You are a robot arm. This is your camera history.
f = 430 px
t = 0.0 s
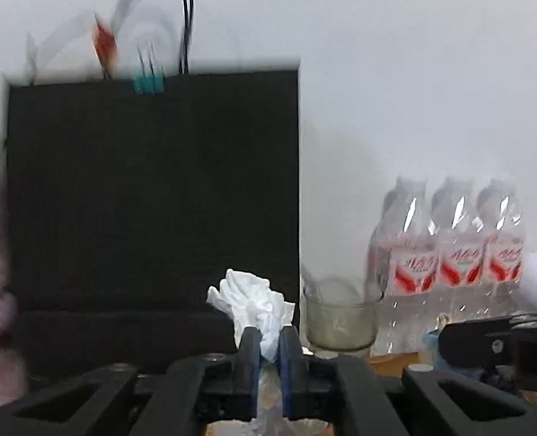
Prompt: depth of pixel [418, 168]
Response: It's 476mm away.

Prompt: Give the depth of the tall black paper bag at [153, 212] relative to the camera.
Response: Close to 342mm.

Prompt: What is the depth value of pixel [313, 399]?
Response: About 93mm.

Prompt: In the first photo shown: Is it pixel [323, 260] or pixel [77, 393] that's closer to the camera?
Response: pixel [77, 393]

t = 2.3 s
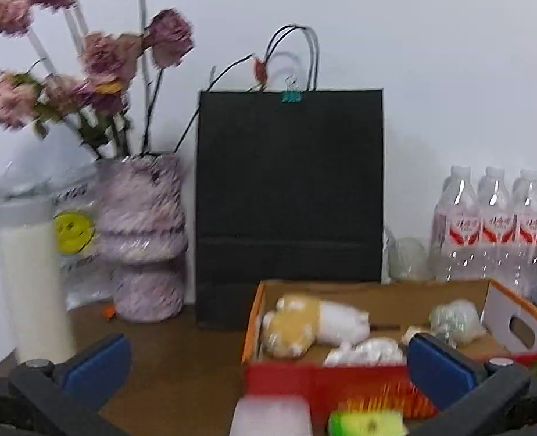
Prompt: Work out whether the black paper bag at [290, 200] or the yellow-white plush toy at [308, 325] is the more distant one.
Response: It's the black paper bag.

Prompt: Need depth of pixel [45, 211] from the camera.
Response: About 356mm.

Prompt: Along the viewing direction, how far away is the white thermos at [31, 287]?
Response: Looks like 349mm.

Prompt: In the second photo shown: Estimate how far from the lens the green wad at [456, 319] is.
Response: The depth is 495mm.

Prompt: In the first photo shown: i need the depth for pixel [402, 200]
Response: The depth is 451mm.

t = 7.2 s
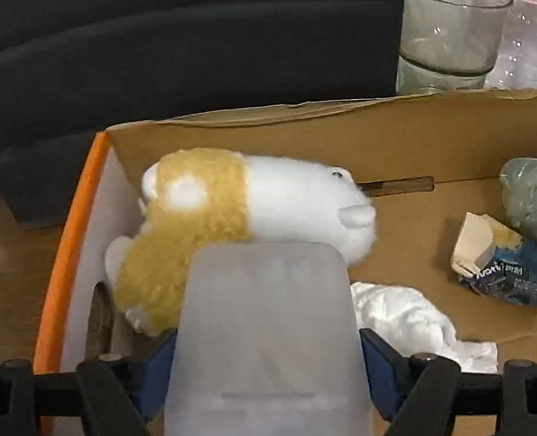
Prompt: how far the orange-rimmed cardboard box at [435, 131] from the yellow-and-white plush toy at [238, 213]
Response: Looks like 125mm.

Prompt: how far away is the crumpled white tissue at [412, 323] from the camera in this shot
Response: It's roughly 176mm from the lens.

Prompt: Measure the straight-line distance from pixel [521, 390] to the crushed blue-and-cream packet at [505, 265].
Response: Estimated: 138mm.

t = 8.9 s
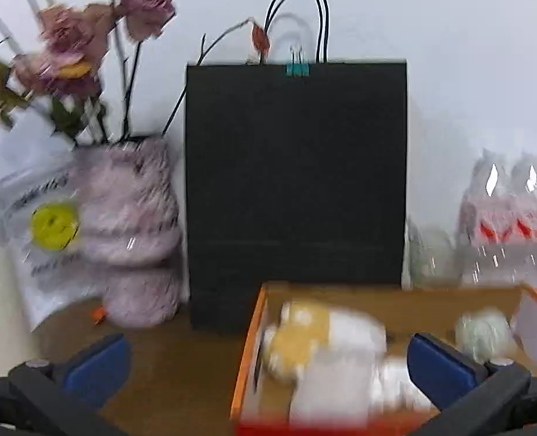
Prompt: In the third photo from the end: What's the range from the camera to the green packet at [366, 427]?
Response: Maybe 329mm.

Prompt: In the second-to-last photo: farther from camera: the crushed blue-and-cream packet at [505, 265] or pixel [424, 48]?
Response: It's pixel [424, 48].

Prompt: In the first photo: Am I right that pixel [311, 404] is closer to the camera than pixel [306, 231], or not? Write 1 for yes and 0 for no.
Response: 1

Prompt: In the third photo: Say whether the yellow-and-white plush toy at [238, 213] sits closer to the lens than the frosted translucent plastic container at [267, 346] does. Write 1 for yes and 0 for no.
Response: 0

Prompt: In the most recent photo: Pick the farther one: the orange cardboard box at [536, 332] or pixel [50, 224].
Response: Pixel [50, 224], it's more distant.

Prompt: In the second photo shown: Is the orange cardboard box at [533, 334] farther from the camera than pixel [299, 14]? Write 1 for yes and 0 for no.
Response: 0

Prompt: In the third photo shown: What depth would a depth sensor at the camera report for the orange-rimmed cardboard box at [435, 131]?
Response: Roughly 235mm from the viewpoint.

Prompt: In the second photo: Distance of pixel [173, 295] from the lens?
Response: 630mm.

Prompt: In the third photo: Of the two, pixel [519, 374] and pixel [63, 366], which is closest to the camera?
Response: Pixel [519, 374], it seems.

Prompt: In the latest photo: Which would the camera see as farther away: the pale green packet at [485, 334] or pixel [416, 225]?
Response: Pixel [416, 225] is farther.

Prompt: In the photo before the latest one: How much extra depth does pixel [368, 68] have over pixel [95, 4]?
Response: Pixel [368, 68] sits 31mm further back.

